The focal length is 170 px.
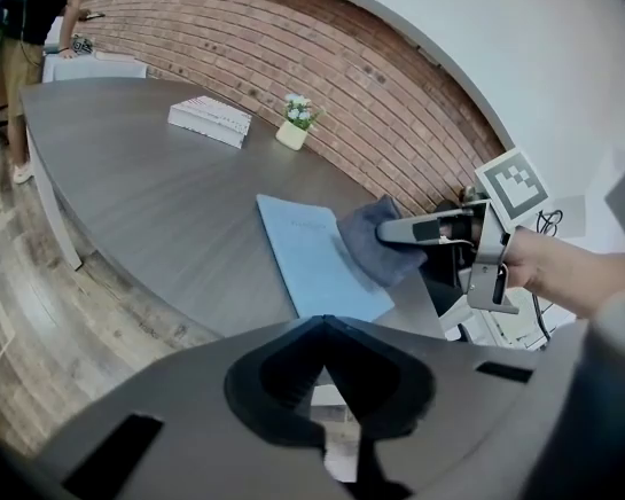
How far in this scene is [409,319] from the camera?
10.40 inches

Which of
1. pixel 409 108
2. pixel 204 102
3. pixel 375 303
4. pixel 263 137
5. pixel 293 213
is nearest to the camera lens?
pixel 375 303

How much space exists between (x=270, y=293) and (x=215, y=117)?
395 mm

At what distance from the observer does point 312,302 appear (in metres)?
0.178

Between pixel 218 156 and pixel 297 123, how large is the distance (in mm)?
371

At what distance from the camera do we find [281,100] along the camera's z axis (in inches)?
24.10

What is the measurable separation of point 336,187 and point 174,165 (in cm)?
44.4

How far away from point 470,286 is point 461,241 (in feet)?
0.161

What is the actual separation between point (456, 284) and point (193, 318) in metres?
0.282

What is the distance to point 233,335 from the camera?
4.76 inches

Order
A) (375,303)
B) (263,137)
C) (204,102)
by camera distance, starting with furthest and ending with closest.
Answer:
1. (263,137)
2. (204,102)
3. (375,303)

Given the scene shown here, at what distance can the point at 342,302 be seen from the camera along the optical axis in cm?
20.0

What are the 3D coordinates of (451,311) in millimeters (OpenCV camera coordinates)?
(853, 403, 876)

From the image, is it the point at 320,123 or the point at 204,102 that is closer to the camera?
the point at 204,102

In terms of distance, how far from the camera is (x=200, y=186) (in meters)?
0.197

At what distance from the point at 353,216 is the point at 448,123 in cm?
84.6

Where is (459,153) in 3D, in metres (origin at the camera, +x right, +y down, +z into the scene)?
(0.720, -0.461, 0.603)

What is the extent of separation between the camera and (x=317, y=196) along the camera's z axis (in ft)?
1.272

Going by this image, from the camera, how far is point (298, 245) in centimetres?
22.1

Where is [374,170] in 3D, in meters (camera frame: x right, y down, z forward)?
(0.296, -0.379, 0.742)

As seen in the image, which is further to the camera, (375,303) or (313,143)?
(313,143)

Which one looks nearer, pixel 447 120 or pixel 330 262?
pixel 330 262

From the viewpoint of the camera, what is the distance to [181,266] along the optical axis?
0.420ft
